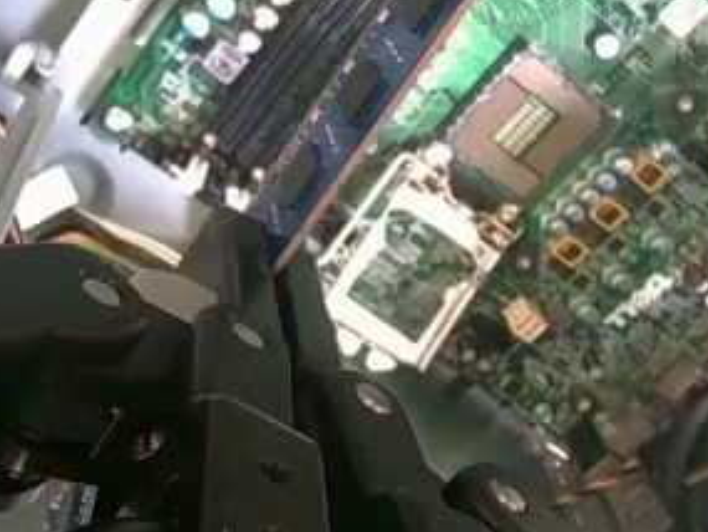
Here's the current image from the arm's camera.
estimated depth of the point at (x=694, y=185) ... 361mm
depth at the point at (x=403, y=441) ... 117mm
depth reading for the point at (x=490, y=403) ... 405mm
